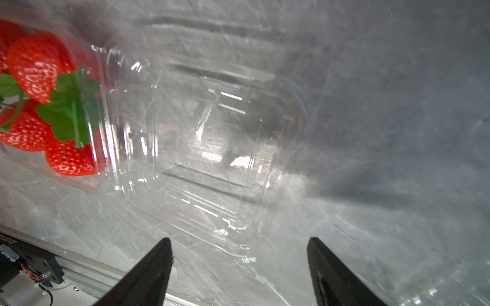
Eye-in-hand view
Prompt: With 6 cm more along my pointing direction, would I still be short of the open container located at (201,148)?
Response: No

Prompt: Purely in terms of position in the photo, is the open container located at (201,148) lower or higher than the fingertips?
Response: Higher

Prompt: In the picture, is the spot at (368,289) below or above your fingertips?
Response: Below

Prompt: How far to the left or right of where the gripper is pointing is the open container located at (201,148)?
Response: 2.8 cm left

